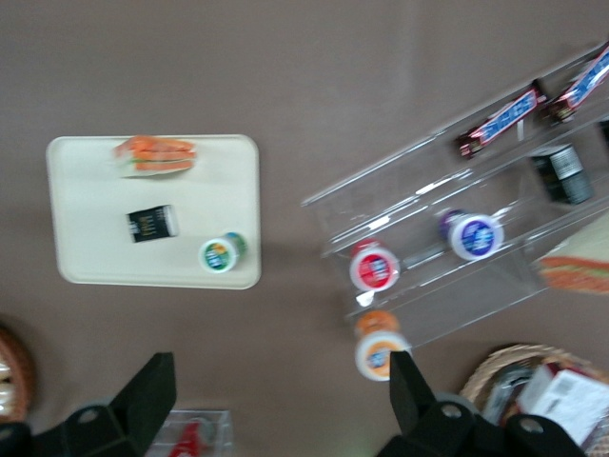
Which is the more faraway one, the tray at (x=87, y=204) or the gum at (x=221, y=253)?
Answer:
The tray
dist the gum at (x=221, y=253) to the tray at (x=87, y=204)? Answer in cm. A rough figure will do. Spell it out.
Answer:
Thirty centimetres
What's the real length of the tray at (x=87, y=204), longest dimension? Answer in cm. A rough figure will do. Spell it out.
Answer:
Thirty-nine centimetres
